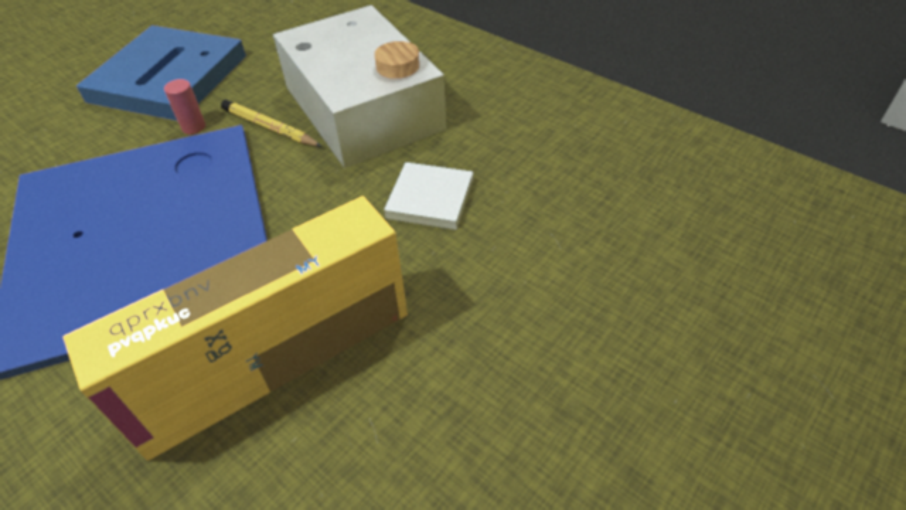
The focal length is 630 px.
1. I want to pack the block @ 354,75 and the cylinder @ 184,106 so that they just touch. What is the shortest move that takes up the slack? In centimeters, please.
around 9 centimetres
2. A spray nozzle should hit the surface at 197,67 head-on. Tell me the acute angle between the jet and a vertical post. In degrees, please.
around 0 deg
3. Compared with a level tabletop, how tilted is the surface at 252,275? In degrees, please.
around 0 deg
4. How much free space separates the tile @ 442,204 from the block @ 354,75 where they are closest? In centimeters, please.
around 3 centimetres
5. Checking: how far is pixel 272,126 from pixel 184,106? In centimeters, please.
around 8 centimetres
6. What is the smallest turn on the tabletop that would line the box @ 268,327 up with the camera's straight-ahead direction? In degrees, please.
around 57 deg
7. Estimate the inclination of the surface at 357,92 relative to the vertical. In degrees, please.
around 90 deg
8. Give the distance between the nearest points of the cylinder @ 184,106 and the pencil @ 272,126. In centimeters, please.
around 2 centimetres
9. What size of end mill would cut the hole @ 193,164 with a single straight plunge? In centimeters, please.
around 3 centimetres
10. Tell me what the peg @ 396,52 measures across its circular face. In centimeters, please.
around 4 centimetres
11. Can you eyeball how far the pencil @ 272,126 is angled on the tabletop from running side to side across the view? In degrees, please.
around 33 deg
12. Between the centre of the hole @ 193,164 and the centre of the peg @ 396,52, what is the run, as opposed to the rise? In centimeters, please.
around 19 centimetres
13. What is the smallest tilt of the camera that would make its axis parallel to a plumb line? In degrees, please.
around 42 deg
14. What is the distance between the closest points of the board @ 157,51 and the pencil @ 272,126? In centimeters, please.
around 3 centimetres
